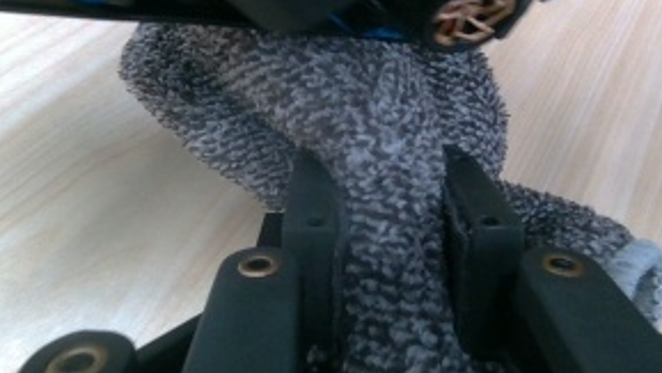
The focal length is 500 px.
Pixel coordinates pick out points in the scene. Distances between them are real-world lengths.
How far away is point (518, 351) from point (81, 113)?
0.143m

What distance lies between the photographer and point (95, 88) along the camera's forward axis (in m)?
0.161

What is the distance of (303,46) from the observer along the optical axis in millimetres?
90

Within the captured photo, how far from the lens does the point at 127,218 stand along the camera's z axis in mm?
147

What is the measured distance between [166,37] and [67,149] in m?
0.068

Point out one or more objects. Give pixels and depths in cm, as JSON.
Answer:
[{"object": "cloth", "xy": [388, 225], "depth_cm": 8.1}, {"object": "copper-spoked wheel", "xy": [473, 10], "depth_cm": 9.2}]

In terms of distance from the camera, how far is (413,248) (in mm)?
80

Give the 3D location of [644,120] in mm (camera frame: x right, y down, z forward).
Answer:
(144, -31, 225)

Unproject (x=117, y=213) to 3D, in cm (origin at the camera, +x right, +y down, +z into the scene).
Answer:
(-6.3, 0.8, 14.7)

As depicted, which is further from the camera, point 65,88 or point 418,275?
point 65,88

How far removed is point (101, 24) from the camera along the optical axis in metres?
0.171

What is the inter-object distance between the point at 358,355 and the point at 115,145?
11.4 centimetres

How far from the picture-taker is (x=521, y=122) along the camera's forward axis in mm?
204

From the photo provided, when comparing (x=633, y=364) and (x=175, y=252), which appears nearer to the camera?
(x=633, y=364)

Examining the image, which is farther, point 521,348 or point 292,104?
point 292,104

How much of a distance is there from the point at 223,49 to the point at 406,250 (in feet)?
0.172

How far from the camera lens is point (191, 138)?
11.2 cm

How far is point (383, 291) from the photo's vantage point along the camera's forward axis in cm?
7.8
